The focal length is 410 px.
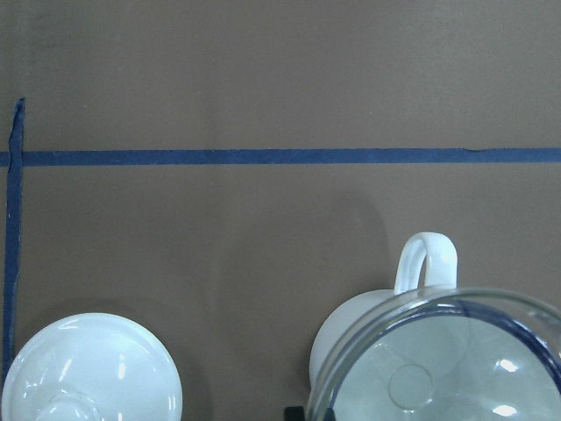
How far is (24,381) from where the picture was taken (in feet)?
0.784

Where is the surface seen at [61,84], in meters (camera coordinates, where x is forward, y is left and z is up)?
(0.265, 0.143, 0.084)

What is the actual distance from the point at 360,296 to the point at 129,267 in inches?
5.85

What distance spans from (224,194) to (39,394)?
0.160 meters

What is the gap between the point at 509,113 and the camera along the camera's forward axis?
0.269 metres

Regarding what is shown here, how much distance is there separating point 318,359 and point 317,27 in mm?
212

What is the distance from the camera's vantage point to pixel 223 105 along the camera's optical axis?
0.266m

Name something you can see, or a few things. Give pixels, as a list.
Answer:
- funnel (438, 367)
- cup (351, 338)

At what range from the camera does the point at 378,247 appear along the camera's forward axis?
26.3cm

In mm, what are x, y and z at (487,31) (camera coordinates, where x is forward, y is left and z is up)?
(272, -138, 122)

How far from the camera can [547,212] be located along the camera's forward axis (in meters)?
0.266

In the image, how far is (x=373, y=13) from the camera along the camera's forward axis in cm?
27.1

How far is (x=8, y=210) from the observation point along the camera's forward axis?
0.261 meters

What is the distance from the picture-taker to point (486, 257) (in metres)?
0.264

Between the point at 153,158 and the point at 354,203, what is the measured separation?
13.3cm
